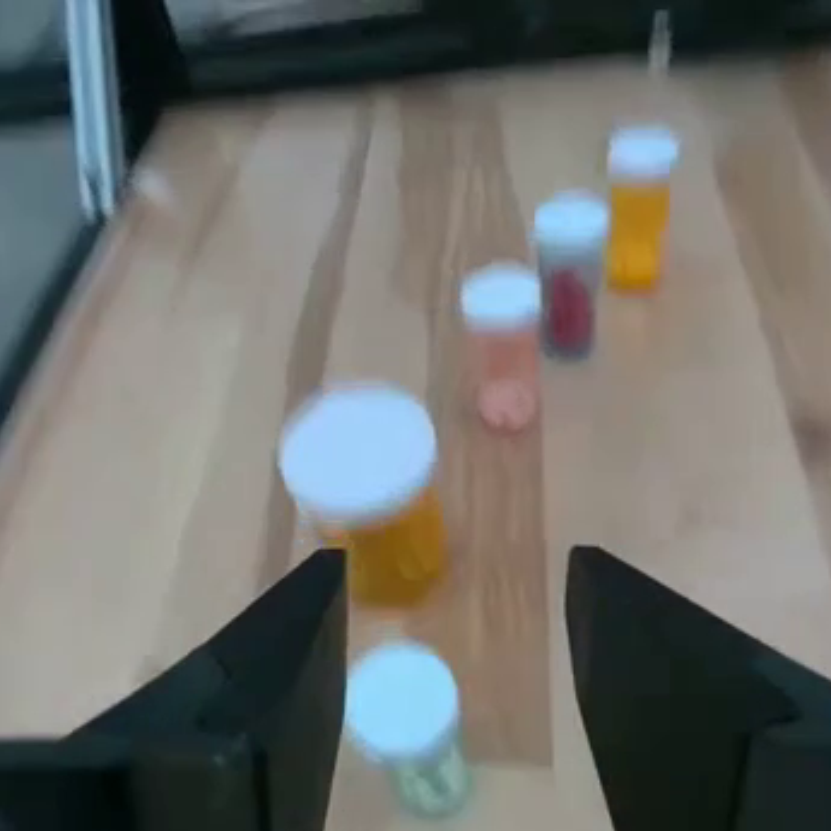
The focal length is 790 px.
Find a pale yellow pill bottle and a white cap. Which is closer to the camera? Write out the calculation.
Pale yellow pill bottle: pixel (641, 145), depth ≈ 29.7 cm
White cap: pixel (357, 434), depth ≈ 22.5 cm
Compare the depths: 22.5 < 29.7
Answer: white cap
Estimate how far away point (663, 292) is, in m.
0.33
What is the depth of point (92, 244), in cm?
43.1
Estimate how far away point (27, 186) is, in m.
0.51
